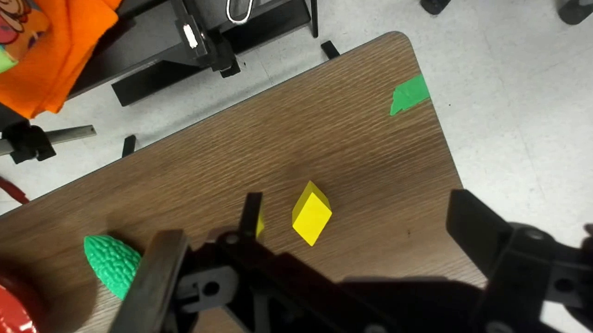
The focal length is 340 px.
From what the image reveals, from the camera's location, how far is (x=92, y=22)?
0.30 meters

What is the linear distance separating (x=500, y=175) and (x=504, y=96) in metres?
0.24

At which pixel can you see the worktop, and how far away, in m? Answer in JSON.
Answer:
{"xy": [231, 152], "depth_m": 0.349}

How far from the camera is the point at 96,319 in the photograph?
39.8 cm

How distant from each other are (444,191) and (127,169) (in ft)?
1.09

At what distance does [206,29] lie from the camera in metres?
0.32

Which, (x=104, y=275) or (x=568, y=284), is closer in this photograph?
(x=568, y=284)

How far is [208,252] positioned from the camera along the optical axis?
4.47 inches

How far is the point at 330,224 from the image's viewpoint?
1.207 feet

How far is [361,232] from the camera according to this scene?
37.0 cm

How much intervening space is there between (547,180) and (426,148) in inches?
37.47

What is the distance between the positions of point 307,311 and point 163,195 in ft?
1.04

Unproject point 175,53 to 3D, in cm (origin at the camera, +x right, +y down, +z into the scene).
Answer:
(-12.1, -11.3, 33.4)

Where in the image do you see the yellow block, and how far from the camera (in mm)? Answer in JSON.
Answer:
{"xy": [312, 218], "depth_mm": 324}

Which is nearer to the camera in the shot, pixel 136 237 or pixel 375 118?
pixel 375 118

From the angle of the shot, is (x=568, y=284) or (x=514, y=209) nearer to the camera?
(x=568, y=284)

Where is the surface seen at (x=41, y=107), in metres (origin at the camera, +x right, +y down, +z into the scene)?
(-0.249, -0.059, 0.330)

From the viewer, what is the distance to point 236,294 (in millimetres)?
116

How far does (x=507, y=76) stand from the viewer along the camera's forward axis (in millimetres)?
991
